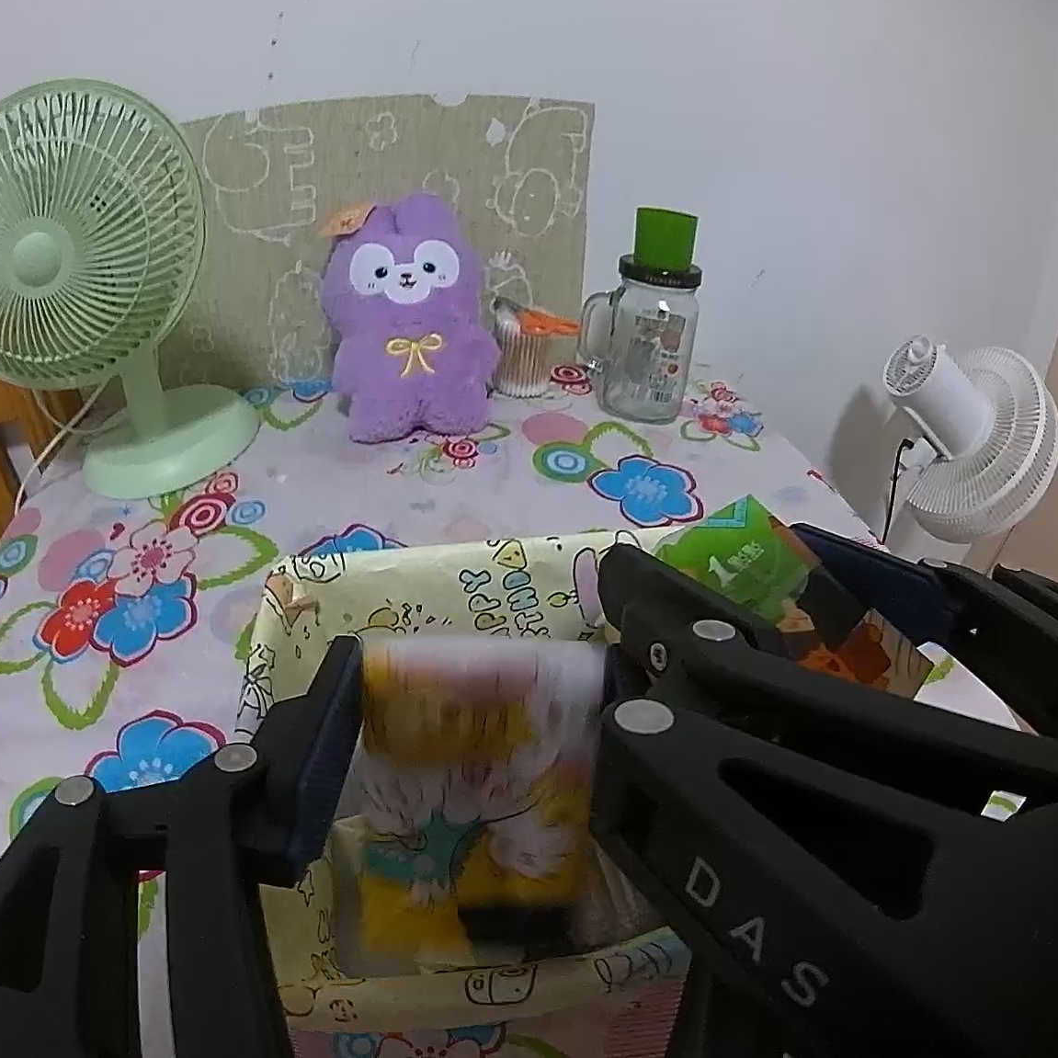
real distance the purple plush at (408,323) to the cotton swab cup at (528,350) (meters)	0.121
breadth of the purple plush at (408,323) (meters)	0.126
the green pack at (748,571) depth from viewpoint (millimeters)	120
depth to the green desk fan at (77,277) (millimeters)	257
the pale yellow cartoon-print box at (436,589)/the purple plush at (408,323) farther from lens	purple plush
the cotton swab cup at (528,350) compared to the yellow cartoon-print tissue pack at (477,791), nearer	yellow cartoon-print tissue pack
